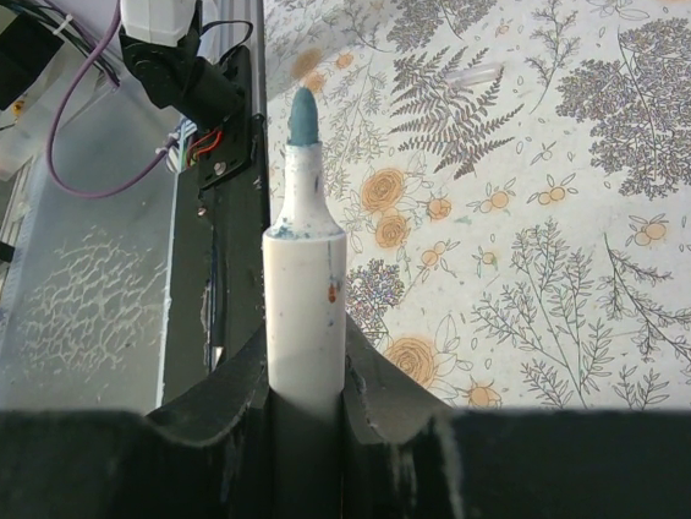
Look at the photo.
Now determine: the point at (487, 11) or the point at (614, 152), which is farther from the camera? the point at (487, 11)
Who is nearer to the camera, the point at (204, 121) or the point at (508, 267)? the point at (508, 267)
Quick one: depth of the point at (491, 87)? 40.9 cm
